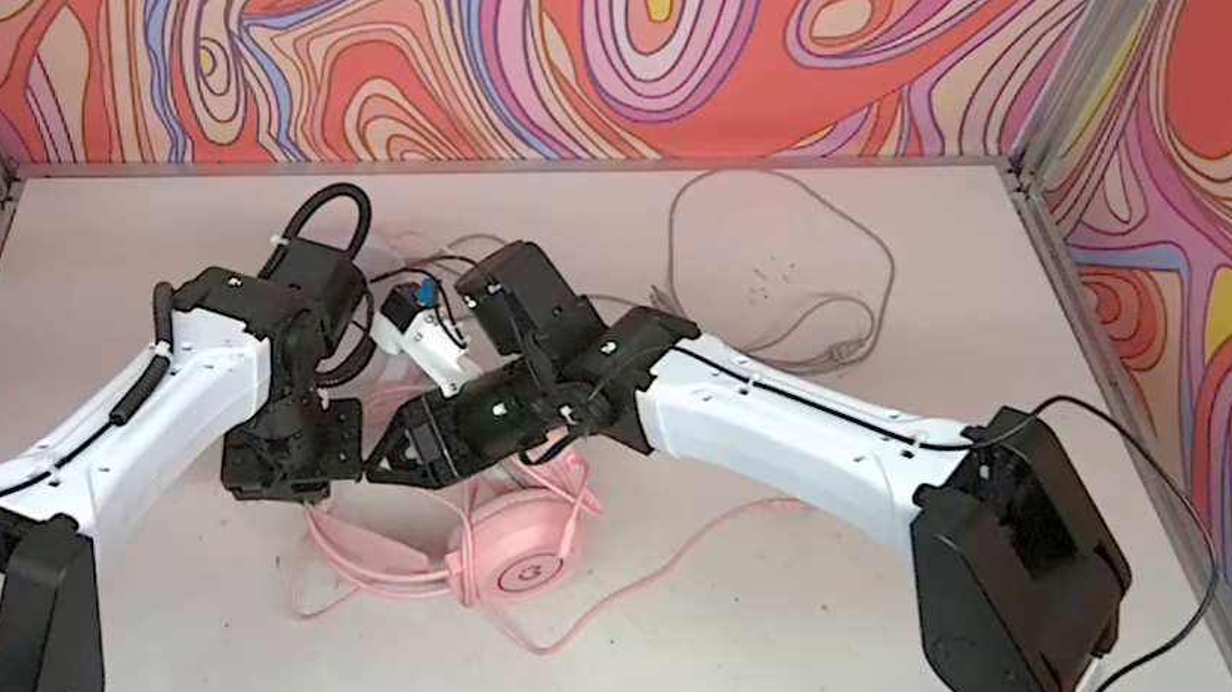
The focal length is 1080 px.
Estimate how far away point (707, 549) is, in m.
0.95
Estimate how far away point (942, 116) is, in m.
1.26
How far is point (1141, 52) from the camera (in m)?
1.11
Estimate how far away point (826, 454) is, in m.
0.55
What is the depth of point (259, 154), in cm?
126.7
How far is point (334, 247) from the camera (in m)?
0.74
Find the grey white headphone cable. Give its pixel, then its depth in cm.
(891, 284), 114.1 cm
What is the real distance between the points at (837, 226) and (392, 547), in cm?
66.3
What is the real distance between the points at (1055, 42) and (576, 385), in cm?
83.3
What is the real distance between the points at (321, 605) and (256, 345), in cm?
37.4
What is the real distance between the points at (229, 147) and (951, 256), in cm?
81.0
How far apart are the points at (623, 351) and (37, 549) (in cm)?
35.0
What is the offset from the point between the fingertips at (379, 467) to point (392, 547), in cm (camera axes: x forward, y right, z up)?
-3.8, 1.3, -5.2
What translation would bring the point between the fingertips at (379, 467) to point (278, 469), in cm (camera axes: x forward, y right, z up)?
-6.7, -6.6, 1.1
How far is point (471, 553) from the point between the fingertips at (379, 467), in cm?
10.5
